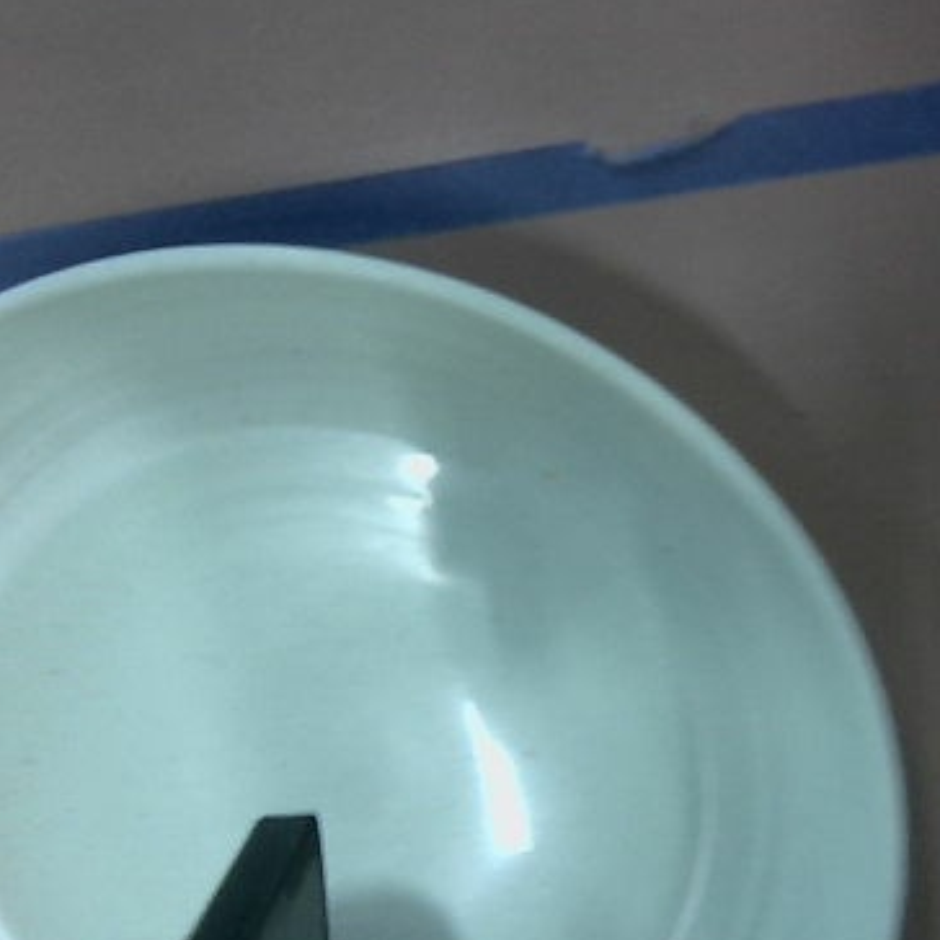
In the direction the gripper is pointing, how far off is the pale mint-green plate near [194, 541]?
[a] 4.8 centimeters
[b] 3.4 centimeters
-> [a] 4.8 centimeters
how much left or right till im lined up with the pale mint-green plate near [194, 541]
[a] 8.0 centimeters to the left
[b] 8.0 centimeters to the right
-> [a] 8.0 centimeters to the left
